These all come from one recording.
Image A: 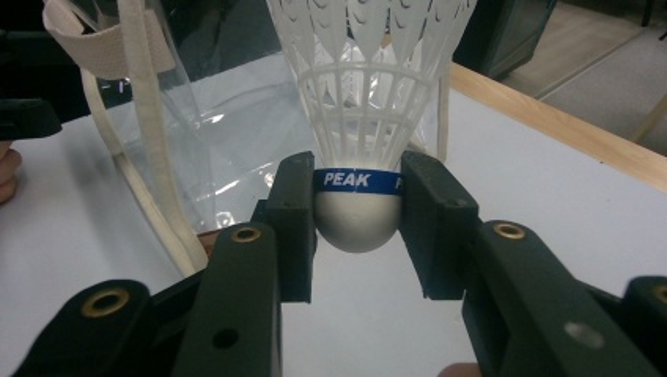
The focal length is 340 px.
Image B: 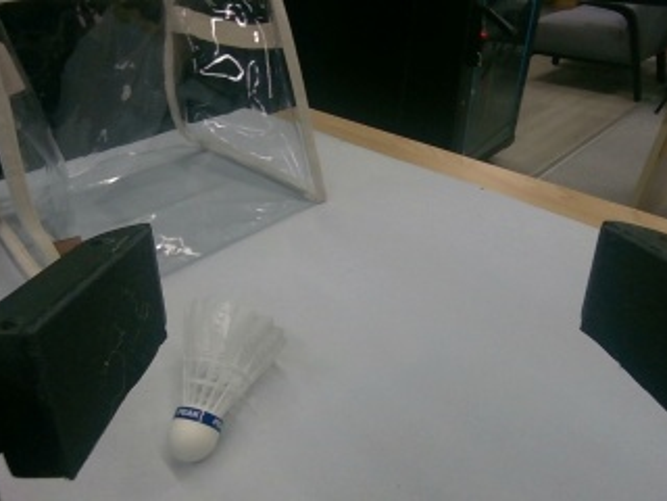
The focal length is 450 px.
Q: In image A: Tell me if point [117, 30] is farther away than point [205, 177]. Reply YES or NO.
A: NO
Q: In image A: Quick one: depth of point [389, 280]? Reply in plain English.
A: The camera is separated from point [389, 280] by 25.0cm.
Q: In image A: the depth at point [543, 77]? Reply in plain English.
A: Point [543, 77] sits 188.6cm from the camera.
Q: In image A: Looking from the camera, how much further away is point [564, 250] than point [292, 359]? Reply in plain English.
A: With point [292, 359] set to zero depth, point [564, 250] sits at 5.9cm.
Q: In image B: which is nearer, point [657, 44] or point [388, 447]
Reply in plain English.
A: Of point [657, 44] and point [388, 447], the lower depth value goes to point [388, 447].
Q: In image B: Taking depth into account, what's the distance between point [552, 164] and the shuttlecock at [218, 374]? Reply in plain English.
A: Measured in 3D, the distance from point [552, 164] to the shuttlecock at [218, 374] is 219.5cm.
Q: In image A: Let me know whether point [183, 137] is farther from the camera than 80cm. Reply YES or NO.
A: NO
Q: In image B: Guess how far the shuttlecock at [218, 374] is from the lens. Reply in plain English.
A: The distance from the camera to the shuttlecock at [218, 374] is 24.2cm.
